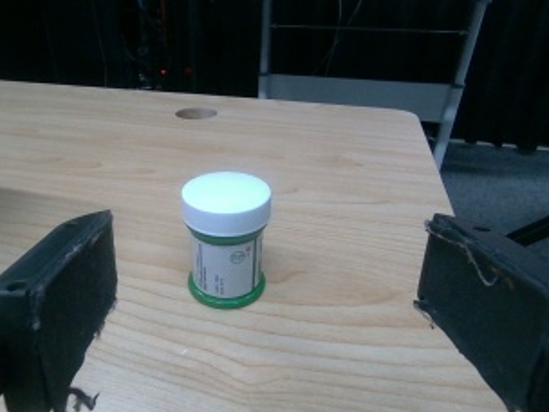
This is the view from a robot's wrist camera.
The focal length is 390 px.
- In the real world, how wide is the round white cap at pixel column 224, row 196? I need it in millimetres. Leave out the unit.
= 37
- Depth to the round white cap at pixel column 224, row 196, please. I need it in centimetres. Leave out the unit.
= 16.8
